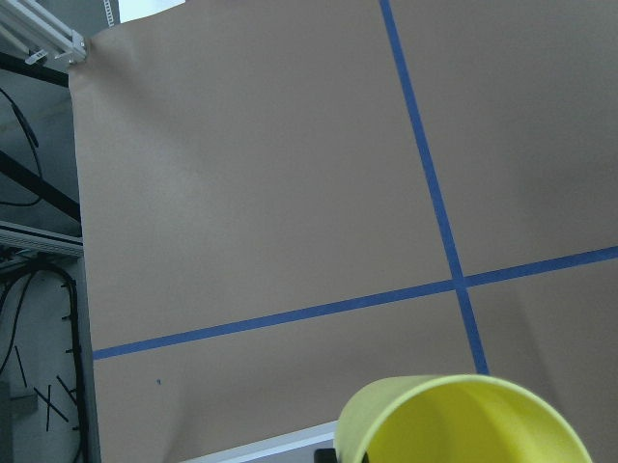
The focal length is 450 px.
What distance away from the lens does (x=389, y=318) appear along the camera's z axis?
42.1cm

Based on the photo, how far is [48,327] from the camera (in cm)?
138.0

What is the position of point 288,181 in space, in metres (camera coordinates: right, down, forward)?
(-0.022, -0.055, 0.471)

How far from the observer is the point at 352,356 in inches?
16.65

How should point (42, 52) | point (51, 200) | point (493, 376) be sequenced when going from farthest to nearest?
point (51, 200)
point (42, 52)
point (493, 376)

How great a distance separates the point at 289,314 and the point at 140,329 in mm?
167

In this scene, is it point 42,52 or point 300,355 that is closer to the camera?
point 300,355

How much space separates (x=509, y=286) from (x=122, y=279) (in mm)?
399

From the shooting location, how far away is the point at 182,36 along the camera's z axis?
0.539 metres

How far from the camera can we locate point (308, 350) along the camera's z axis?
1.425ft

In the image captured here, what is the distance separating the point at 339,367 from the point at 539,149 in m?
0.275

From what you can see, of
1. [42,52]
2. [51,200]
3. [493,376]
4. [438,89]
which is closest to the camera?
[493,376]

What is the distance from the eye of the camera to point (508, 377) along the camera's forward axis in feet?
1.270

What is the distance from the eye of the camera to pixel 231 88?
0.508 meters

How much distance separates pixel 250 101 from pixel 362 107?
0.414 feet

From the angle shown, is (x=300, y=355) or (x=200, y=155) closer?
(x=300, y=355)

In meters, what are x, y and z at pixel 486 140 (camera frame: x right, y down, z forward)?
(0.168, -0.089, 0.427)

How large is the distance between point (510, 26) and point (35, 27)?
1.687ft

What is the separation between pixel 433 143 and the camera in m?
0.440

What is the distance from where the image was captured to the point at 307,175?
1.531ft

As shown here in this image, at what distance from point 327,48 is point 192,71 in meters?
0.162

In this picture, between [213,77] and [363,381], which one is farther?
[213,77]

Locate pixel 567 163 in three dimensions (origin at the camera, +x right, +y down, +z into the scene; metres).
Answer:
(0.233, -0.064, 0.405)
